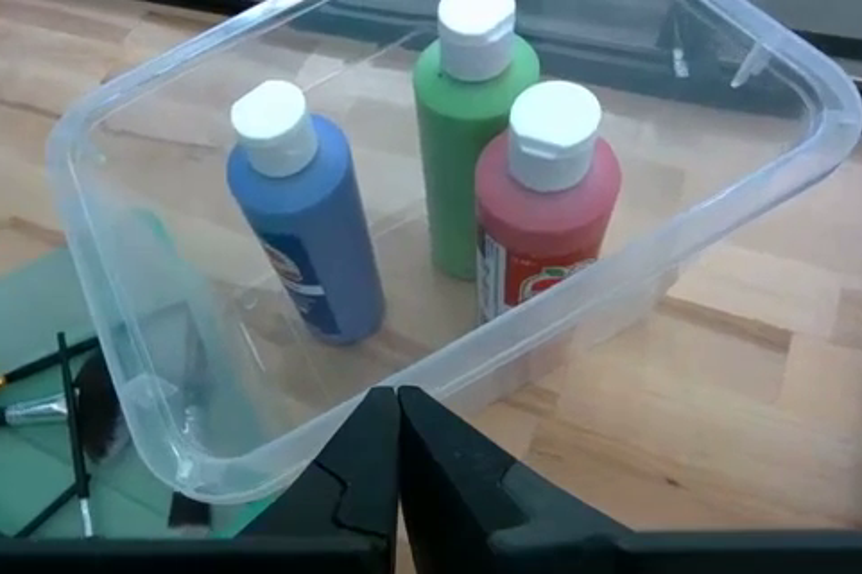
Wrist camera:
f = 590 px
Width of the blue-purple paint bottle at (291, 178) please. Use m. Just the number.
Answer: 0.045
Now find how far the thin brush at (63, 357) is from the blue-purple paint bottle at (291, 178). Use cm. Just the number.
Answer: 22.1
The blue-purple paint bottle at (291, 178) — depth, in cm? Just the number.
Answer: 22.3
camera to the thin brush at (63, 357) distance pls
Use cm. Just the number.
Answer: 36.0
